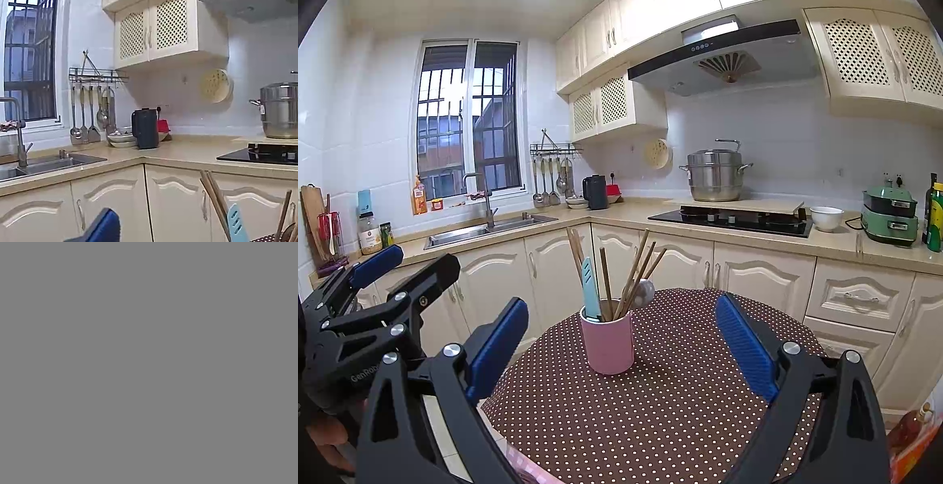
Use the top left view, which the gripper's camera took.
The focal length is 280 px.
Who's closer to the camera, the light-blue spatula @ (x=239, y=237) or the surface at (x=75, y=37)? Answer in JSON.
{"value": "light-blue spatula @ (x=239, y=237)"}

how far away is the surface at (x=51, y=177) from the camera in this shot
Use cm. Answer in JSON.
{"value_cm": 106.6}

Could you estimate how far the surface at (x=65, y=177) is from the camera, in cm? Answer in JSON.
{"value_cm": 111.0}

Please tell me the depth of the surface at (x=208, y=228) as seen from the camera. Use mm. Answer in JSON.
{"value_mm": 1138}

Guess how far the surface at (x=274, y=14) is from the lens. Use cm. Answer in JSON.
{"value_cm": 131.8}

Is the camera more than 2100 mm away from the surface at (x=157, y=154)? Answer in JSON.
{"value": false}

